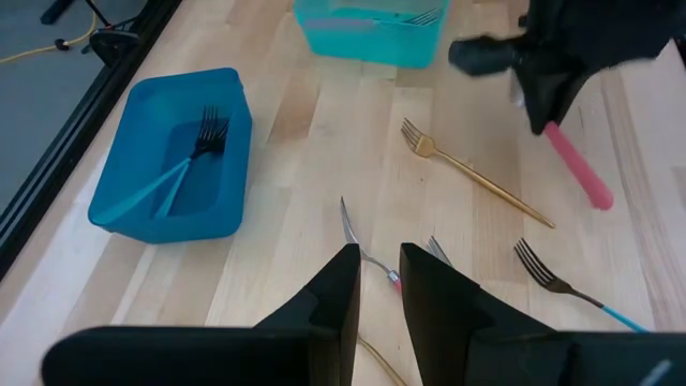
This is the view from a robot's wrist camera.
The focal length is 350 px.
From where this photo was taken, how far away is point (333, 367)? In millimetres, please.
~50 mm
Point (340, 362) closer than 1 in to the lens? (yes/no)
no
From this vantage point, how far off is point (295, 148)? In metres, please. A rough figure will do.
~0.41 m
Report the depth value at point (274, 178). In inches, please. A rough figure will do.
~15 in
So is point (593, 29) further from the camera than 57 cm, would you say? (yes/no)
no
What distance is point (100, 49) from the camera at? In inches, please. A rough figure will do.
~21 in
